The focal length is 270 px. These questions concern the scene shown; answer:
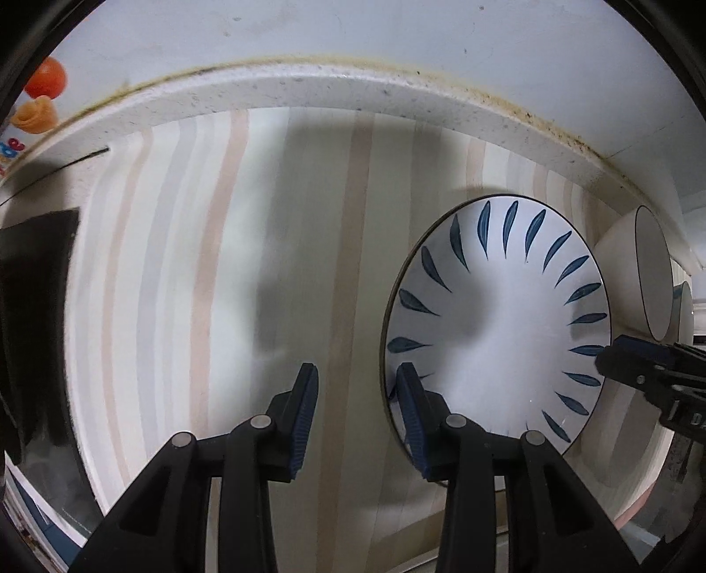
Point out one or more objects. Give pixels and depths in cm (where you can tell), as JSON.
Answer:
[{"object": "stove", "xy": [35, 335]}, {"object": "striped tabletop", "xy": [212, 282], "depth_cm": 14.5}, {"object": "leaf plate", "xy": [508, 326], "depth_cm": 16.1}]

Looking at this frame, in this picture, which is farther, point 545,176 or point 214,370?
point 545,176

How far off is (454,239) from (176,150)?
0.672ft

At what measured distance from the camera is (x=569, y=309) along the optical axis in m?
0.156

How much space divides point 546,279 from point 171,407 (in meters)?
0.273

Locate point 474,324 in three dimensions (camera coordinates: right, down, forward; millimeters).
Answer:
(76, 16, 159)

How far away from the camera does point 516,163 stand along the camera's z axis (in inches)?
6.77

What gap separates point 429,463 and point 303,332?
101mm

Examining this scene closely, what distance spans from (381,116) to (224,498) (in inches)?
8.54

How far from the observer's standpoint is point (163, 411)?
0.445ft

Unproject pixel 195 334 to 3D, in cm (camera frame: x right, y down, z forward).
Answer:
(-9.6, 2.2, 14.2)

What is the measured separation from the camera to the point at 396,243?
157mm

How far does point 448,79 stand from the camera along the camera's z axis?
0.143 metres

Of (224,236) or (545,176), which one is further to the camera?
(545,176)

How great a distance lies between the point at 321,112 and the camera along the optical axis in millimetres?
158

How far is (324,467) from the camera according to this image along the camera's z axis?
0.144m

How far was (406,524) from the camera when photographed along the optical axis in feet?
0.479
